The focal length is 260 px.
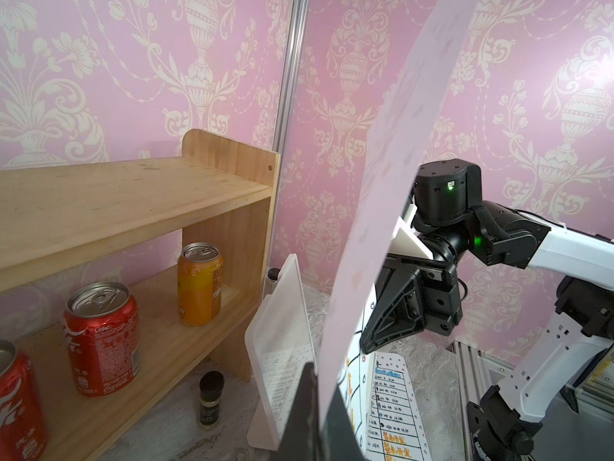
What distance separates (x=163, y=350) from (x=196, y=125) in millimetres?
423

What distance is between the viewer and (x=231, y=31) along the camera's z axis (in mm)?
576

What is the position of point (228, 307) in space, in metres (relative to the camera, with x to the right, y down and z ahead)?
(-0.141, 0.131, 0.477)

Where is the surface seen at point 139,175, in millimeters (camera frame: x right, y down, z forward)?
(-225, -70, 358)

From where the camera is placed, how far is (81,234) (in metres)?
0.213

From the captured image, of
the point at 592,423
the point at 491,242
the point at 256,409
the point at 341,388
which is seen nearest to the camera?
the point at 341,388

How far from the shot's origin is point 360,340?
0.237m

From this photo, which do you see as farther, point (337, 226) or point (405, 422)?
point (337, 226)

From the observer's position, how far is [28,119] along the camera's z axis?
1.129 ft

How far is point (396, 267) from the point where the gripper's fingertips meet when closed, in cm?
19.5

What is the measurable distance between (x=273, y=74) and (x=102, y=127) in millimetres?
487

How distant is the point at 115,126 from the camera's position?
0.435m

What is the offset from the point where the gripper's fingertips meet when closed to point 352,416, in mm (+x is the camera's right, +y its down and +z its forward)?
(34, 94, 117)

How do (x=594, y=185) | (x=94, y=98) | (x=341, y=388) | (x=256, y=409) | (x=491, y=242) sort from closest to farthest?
(x=341, y=388) < (x=491, y=242) < (x=94, y=98) < (x=256, y=409) < (x=594, y=185)

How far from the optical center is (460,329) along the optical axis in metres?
0.820

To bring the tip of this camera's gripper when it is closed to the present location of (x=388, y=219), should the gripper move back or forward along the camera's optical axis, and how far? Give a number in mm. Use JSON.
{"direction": "back", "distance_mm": 27}

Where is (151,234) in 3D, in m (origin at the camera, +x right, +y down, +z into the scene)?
(-0.147, 0.004, 0.252)

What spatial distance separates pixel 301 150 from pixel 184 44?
17.41 inches

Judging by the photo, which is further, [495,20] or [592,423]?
[592,423]

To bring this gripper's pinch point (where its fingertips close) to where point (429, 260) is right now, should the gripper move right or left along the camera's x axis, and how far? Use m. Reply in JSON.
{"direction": "right", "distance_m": 0.123}

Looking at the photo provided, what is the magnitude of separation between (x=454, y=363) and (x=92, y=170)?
0.922 metres

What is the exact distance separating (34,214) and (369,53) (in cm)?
77.3

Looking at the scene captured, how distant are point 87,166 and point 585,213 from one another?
1009mm

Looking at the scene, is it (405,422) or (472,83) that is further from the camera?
(472,83)

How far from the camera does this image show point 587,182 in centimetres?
58.7

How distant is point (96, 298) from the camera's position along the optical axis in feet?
0.965

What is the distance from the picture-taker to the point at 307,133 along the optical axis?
0.846 m
